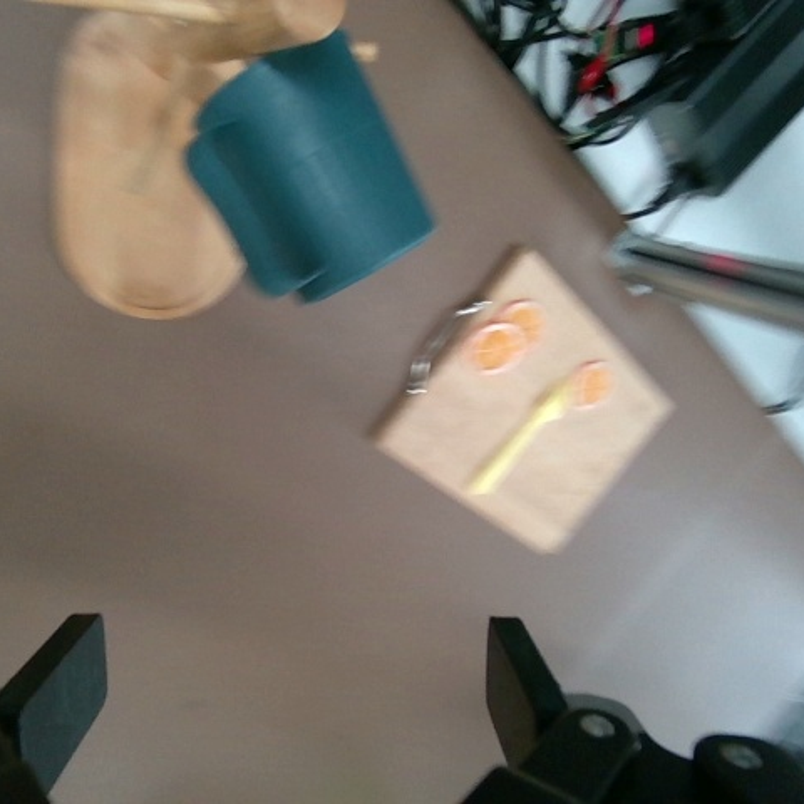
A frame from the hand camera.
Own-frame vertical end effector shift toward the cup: Up.
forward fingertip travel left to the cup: 0.122 metres.
